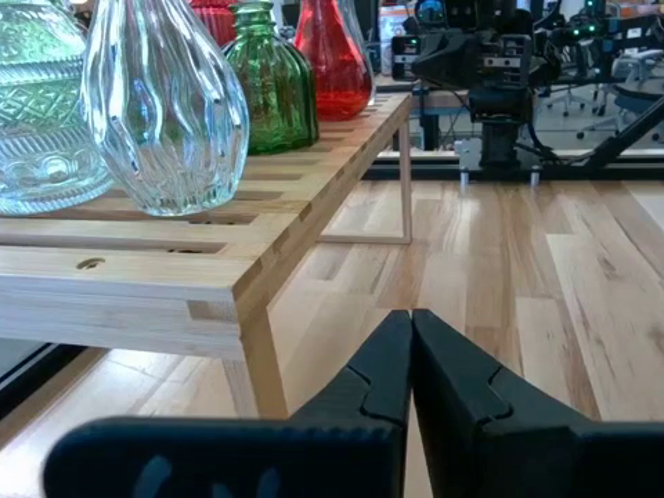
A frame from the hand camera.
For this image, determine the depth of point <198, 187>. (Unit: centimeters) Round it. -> 18 cm
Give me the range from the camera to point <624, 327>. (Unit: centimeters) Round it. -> 34 cm
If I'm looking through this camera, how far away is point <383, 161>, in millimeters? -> 807 mm
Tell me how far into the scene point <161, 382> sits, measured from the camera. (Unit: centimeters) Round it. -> 35 cm
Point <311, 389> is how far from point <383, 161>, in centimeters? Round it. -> 56 cm
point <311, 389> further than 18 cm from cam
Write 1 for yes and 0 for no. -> 1
